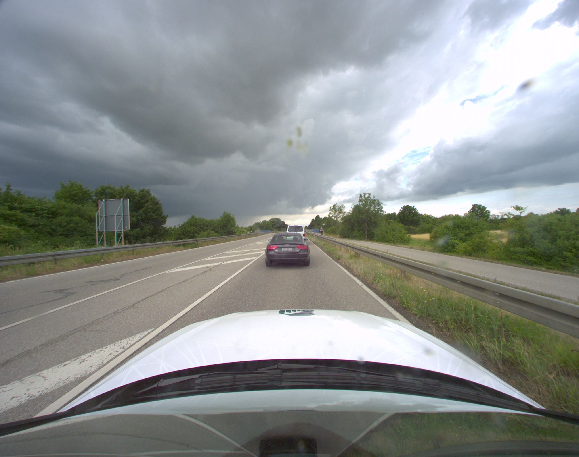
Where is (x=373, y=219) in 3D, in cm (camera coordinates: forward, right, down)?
(2628, 973, -93)

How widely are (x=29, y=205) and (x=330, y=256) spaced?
24587 mm

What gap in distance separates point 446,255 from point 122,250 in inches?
702

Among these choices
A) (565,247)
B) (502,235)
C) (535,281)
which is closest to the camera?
(535,281)

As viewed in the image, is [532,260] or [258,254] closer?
[532,260]

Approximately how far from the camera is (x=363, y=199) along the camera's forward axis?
2693 cm

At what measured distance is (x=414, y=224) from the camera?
66139 millimetres

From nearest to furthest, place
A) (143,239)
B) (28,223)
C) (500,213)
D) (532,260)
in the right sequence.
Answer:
(532,260), (500,213), (28,223), (143,239)

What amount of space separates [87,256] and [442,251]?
66.6ft

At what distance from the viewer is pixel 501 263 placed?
8.95m

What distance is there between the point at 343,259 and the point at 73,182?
32757mm

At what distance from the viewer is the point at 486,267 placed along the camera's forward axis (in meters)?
8.01

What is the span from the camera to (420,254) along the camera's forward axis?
40.7 ft

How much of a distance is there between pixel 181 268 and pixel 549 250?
13883mm

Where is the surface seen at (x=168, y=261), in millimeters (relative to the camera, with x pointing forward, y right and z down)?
(11052, -6387, 1711)

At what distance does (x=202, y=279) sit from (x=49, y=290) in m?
3.75

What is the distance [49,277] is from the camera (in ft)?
24.6

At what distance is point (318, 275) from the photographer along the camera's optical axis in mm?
7163

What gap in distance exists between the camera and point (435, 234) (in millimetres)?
15049

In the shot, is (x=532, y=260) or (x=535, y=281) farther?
(x=532, y=260)

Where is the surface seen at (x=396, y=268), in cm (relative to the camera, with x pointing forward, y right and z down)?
(587, 279, 111)

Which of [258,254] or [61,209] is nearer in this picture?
[258,254]

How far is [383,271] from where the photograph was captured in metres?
6.25
